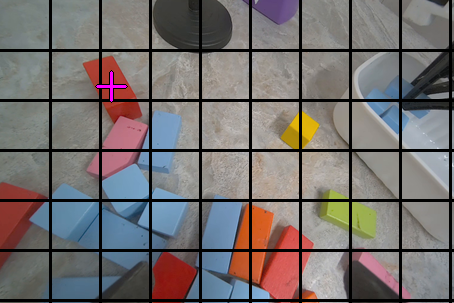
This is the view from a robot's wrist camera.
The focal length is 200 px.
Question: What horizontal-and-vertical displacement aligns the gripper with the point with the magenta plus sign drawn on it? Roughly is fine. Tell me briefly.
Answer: Go 132 mm left and 53 mm up.

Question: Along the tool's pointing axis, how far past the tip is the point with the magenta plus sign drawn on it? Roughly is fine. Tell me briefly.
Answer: About 138 mm.

